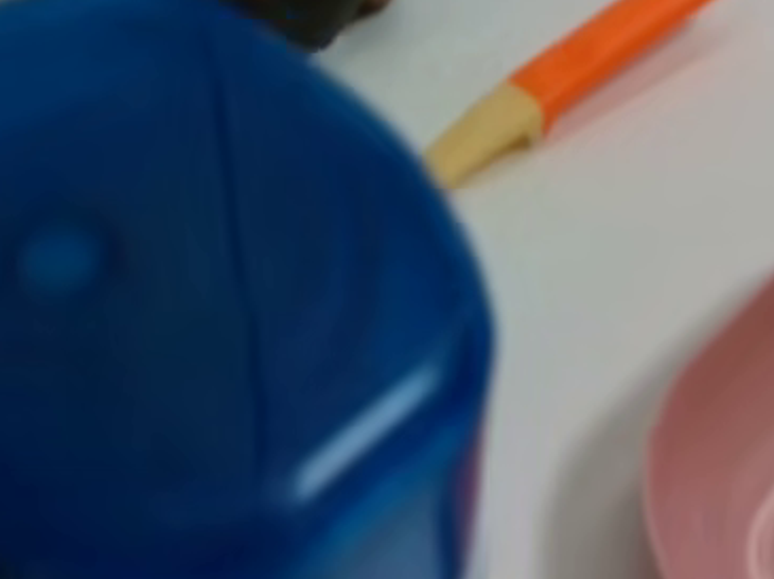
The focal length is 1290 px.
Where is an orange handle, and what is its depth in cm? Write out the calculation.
Pixel: (594, 51)
Edge pixels: (619, 0), (653, 43)
Span in pixels = √((653 − 619)² + (43 − 0)²) = 55 px
Actual span ≈ 1.3 cm
Depth = focal length × actual span ÷ span in pixels = 1290 × 1.3 ÷ 55 = 30.5 cm
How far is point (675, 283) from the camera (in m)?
0.268
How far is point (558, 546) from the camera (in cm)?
22.5
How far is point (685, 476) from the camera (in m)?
0.225
